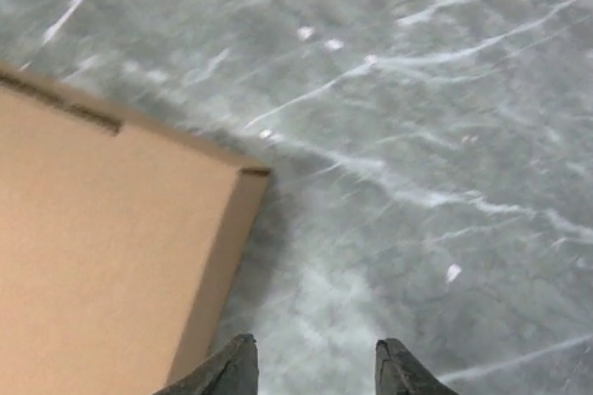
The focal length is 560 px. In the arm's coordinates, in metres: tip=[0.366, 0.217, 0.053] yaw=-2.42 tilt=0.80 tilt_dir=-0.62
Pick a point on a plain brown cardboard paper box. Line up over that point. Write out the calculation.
Plain brown cardboard paper box: pixel (62, 234)
Spot straight below the gripper: (357, 316)
Error right in the image ≈ -0.089 m
Error up in the image ≈ 0.028 m
Image right, in the arm's axes = (cos(yaw), sin(yaw)) = (cos(-2.42), sin(-2.42)) = (-0.751, -0.661)
Image up, in the arm's axes = (-sin(yaw), cos(yaw)) = (0.661, -0.751)
Move = error right × image right + error up × image up = -0.089 × (-0.751, -0.661) + 0.028 × (0.661, -0.751) = (0.085, 0.038) m
Target = tip + move = (0.366, 0.217) + (0.085, 0.038) = (0.451, 0.255) m
Distance to move = √(0.085² + 0.038²) = 0.093 m
Already lined up (within 0.02 m)? 0.093 ≥ 0.02, so no
